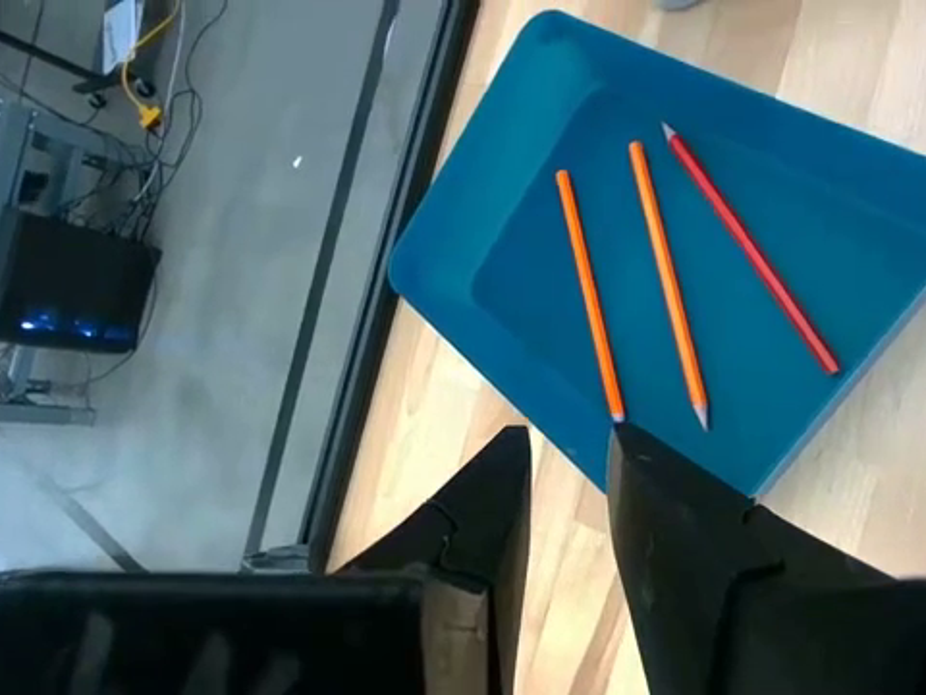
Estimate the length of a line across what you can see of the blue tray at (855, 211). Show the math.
Actual span: about 19.0 cm
Edge pixels: (561, 448), (765, 97)
Apparent span = sqrt((765 - 561)^2 + (448 - 97)^2) = 406 px
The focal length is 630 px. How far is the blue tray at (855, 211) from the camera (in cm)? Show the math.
Distance = focal length * actual span / apparent span = 630 * 19.0 / 406 = 29.5 cm
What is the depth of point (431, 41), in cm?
47.6
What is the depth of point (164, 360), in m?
2.509
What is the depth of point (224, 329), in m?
2.279
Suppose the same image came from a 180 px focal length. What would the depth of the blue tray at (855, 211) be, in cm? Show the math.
Distance = focal length * actual span / apparent span = 180 * 19.0 / 406 = 8.4 cm
